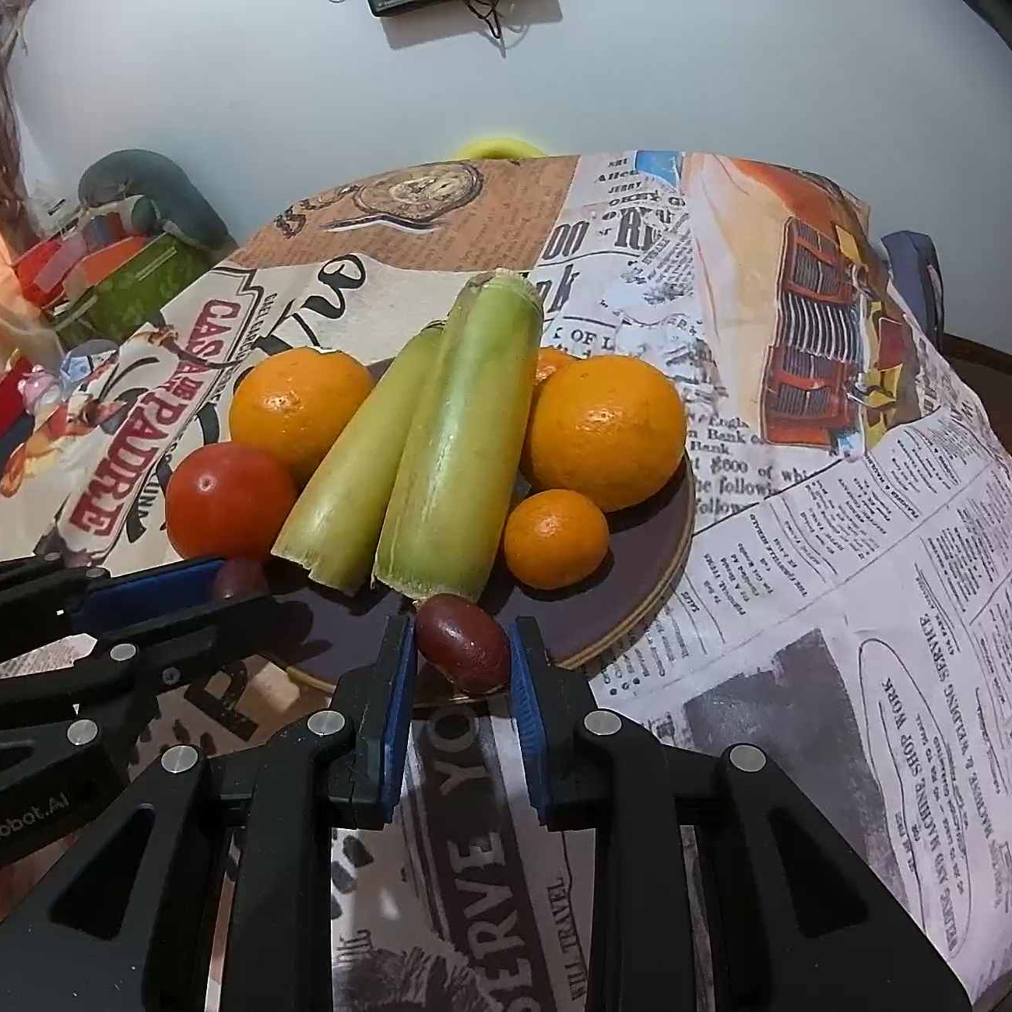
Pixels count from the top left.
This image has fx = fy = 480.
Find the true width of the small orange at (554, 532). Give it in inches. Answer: About 1.3 in.
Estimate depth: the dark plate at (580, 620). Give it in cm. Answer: About 13.9 cm.
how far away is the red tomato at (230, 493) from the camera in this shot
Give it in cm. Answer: About 14.7 cm.
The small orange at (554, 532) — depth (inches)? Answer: About 5.6 in.
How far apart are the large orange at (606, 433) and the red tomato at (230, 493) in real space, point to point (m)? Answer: About 0.124 m.
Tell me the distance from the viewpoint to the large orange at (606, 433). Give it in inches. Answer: About 5.8 in.
